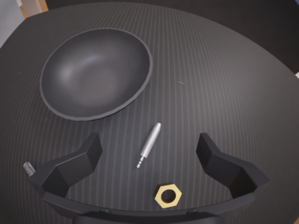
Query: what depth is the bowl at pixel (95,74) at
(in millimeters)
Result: 161 mm
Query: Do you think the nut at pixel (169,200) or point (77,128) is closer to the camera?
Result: the nut at pixel (169,200)
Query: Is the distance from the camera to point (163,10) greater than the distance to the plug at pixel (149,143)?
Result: yep
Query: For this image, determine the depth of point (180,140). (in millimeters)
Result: 150 mm
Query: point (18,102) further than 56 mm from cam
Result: yep
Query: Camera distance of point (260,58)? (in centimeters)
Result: 27.2 cm
